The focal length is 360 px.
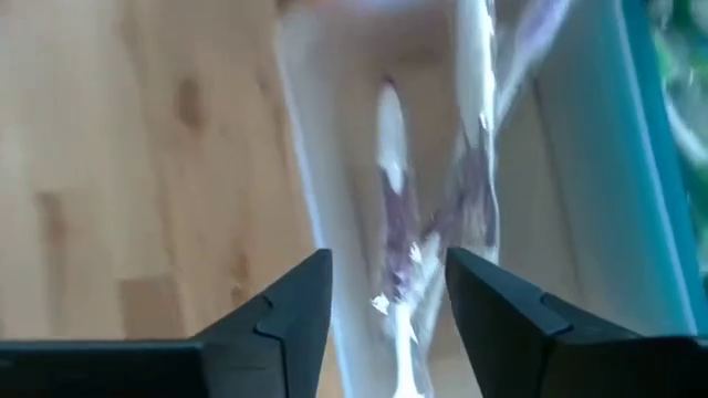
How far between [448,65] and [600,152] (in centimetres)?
8.9

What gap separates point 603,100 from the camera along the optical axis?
5.64 inches

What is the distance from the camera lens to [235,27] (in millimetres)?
217

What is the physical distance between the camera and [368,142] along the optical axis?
0.672ft

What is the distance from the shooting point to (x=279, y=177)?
21.3 centimetres

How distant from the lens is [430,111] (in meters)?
0.200

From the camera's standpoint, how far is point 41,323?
233 millimetres

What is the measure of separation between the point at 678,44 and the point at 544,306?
0.160 meters

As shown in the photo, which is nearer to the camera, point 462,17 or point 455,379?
point 462,17

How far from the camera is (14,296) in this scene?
0.771 feet

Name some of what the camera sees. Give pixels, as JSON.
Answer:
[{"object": "wrapped white-handled toothbrush", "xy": [394, 239]}]

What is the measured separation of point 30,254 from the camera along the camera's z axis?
9.20 inches

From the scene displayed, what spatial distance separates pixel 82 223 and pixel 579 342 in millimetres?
276

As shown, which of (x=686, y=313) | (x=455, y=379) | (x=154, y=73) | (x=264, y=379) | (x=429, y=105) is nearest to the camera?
(x=264, y=379)

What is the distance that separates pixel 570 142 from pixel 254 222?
174 mm

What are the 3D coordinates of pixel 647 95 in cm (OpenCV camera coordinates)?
(10.2, -3.7, 12.7)

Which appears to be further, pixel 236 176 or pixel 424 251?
pixel 236 176

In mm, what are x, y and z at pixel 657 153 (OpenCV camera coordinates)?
(106, -16, 126)
